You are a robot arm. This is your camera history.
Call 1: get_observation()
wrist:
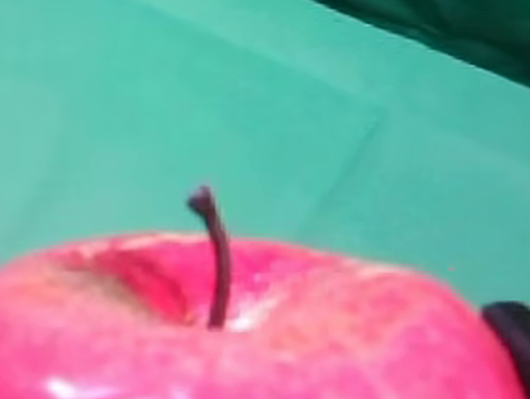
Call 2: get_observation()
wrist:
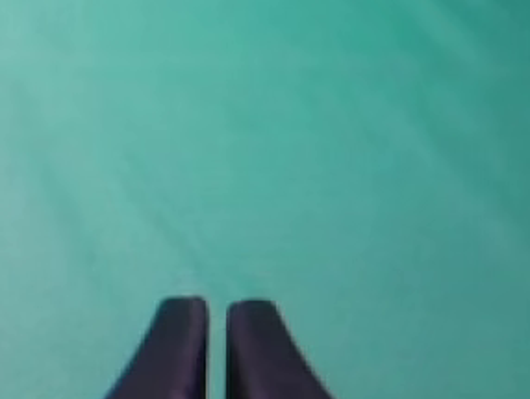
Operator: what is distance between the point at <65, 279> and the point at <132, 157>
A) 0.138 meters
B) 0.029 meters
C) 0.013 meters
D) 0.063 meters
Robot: D) 0.063 meters
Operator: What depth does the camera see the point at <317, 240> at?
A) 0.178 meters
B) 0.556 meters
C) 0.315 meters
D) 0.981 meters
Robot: C) 0.315 meters
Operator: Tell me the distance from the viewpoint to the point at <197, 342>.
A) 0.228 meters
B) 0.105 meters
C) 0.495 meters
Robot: B) 0.105 meters
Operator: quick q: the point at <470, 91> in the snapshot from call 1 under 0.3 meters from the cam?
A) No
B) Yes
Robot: A) No
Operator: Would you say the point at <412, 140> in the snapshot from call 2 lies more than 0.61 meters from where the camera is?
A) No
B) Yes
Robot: A) No
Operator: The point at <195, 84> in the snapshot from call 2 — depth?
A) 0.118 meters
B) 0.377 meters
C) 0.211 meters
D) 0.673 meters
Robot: B) 0.377 meters
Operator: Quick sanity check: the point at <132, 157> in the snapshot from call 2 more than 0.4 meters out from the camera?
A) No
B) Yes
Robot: A) No
